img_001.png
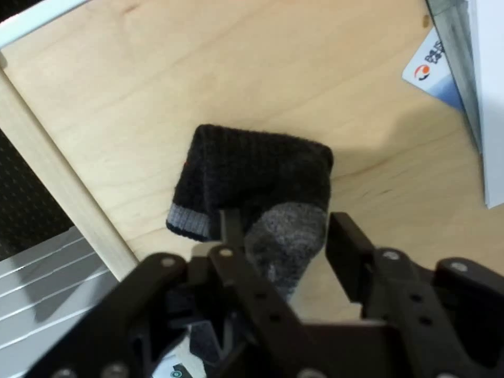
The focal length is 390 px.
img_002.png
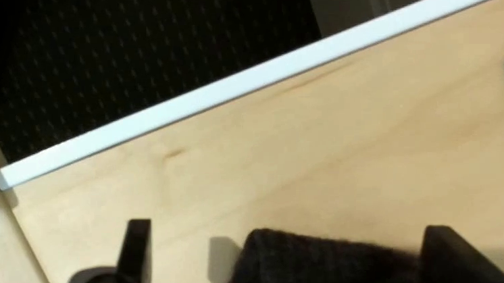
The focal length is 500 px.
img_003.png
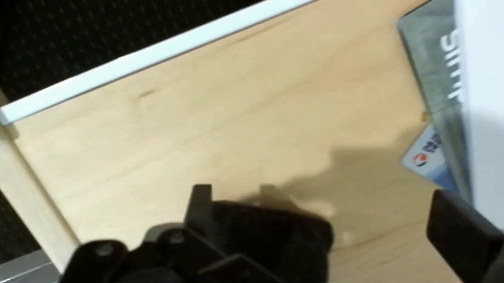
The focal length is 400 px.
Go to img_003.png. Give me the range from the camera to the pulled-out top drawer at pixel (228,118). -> 22.0 cm
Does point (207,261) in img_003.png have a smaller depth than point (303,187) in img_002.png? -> Yes
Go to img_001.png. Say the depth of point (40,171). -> 21.4 cm
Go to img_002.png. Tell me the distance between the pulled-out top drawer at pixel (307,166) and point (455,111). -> 6.2 cm
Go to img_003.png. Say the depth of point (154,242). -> 11.7 cm
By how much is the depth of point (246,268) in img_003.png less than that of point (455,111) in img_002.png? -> 11.7 cm
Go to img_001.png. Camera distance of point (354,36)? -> 21.5 cm
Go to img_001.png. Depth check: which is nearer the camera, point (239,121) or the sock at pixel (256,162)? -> The sock at pixel (256,162)
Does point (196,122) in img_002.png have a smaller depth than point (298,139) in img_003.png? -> Yes
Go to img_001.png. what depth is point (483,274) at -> 12.1 cm
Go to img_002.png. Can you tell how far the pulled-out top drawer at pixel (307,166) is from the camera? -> 20.8 cm
